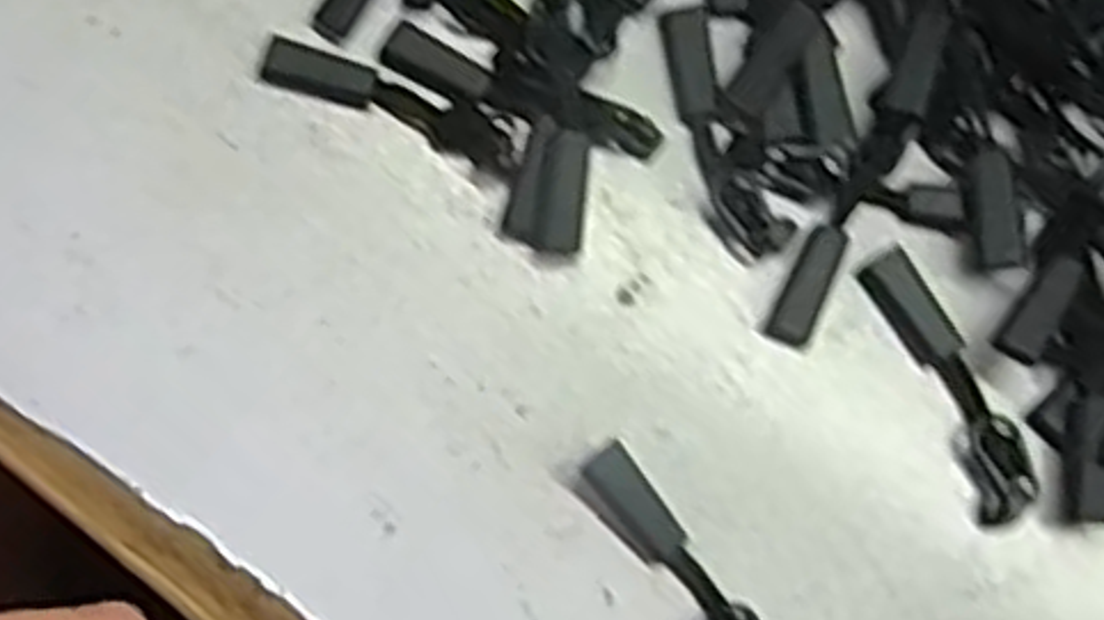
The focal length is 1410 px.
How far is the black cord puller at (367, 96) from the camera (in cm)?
28.2
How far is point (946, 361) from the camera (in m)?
0.27
